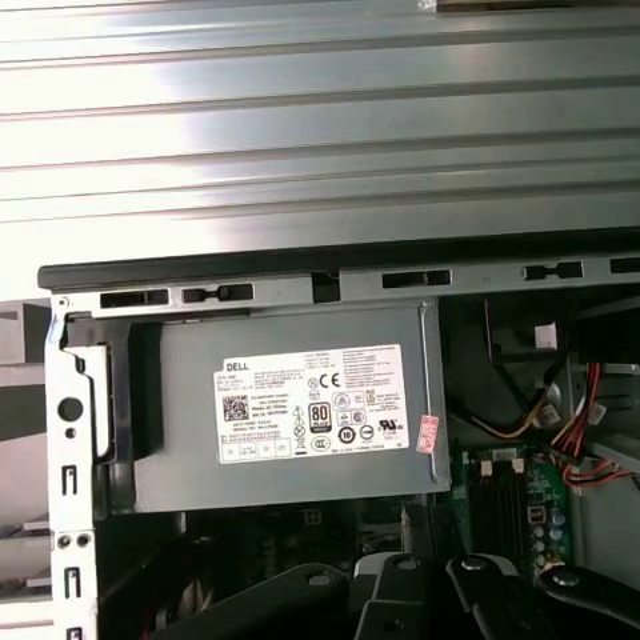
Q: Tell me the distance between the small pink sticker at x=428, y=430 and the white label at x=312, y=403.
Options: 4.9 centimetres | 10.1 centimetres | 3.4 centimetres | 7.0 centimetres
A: 4.9 centimetres
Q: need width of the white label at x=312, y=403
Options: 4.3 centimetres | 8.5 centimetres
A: 4.3 centimetres
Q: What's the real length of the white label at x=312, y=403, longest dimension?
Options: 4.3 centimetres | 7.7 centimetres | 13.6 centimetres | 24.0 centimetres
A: 7.7 centimetres
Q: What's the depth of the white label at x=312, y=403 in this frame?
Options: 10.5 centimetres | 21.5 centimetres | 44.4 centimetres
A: 21.5 centimetres
